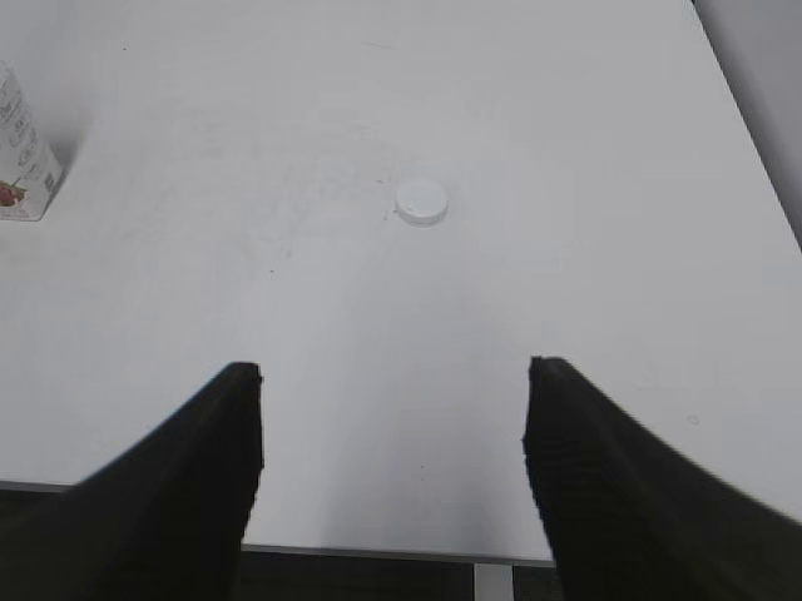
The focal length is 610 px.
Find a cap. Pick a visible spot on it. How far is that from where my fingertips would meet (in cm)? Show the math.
Where the fingertips would meet: at (397, 406), depth ≈ 12.1 cm
Cap: at (421, 199), depth ≈ 46.8 cm
Ahead = object depth − fingertip depth = 46.8 − 12.1 = 34.7 cm
Right of the fingertips ≈ 1.5 cm
Down from the fingertips ≈ -8.5 cm
Straight-line distance = √(ahead² + right² + down²) = √(34.7² + 1.5² + (-8.5)²) = 35.8 cm
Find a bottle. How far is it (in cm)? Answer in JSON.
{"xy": [21, 155], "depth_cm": 41.3}
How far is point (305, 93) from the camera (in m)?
0.54
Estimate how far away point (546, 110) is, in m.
0.54
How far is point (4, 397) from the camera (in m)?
0.36
